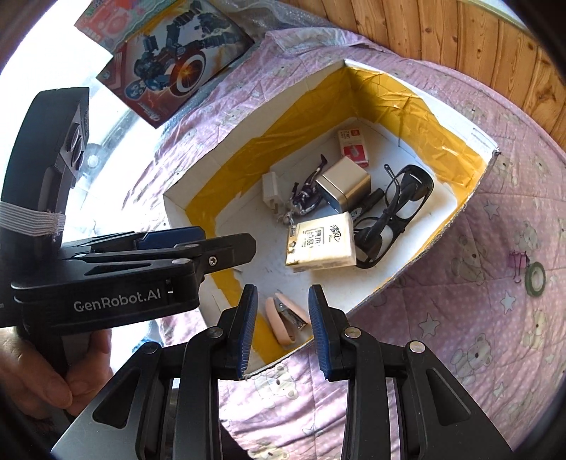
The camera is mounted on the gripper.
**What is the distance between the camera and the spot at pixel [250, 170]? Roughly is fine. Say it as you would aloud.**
Twenty-nine centimetres

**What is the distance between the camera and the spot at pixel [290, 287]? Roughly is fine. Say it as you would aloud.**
Twenty-seven centimetres

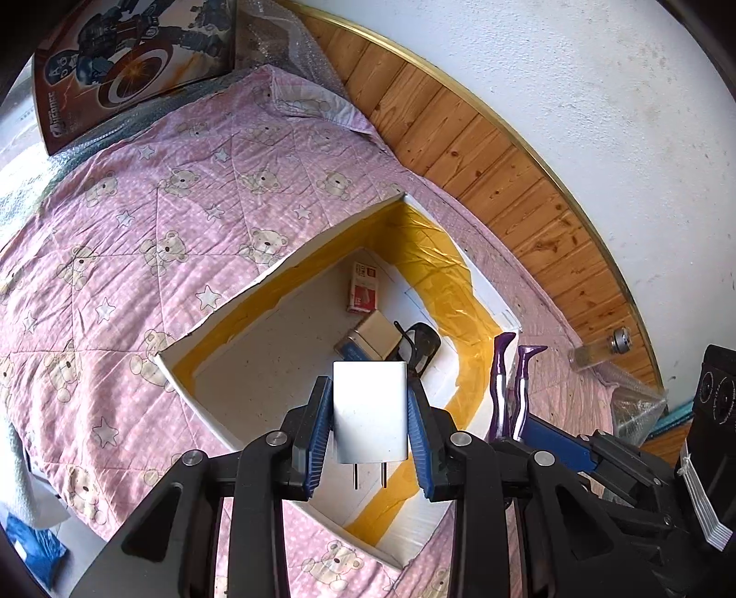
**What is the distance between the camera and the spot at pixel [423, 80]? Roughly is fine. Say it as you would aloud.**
Forty-two centimetres

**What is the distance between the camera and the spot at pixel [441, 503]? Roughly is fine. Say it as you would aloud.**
Eighteen centimetres

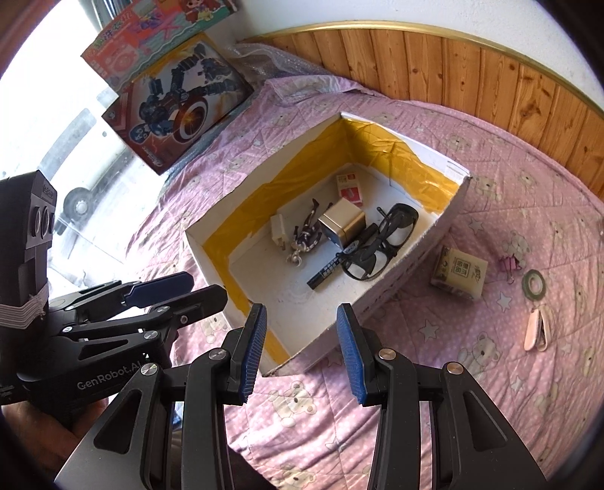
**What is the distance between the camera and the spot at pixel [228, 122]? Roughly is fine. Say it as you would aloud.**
Sixty-four centimetres

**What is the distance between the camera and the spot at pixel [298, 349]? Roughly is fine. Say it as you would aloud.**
Twenty-nine centimetres

